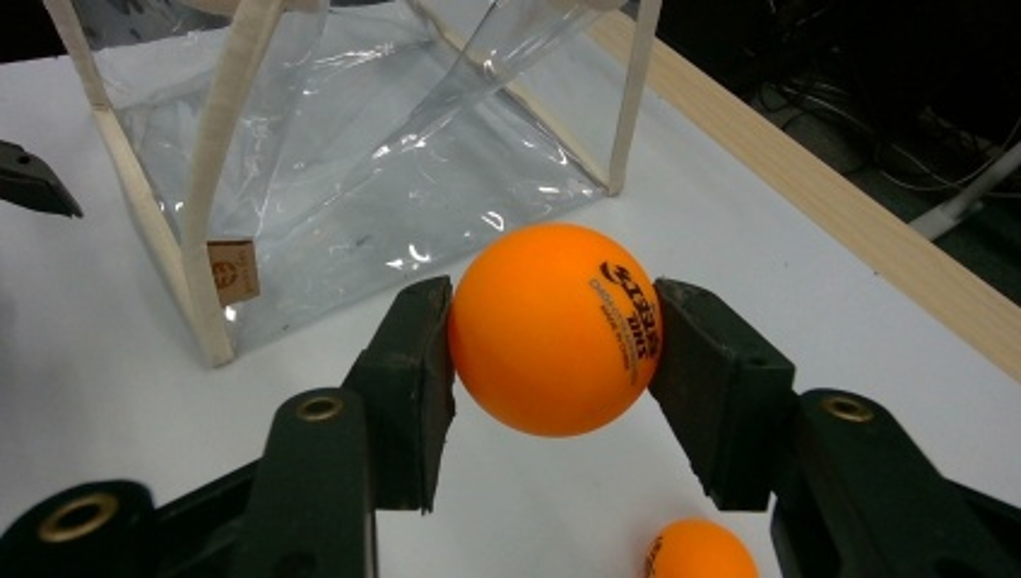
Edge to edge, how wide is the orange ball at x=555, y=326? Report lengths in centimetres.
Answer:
Maybe 3.2 cm.
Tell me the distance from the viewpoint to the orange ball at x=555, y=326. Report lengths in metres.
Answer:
I'd estimate 0.069 m.
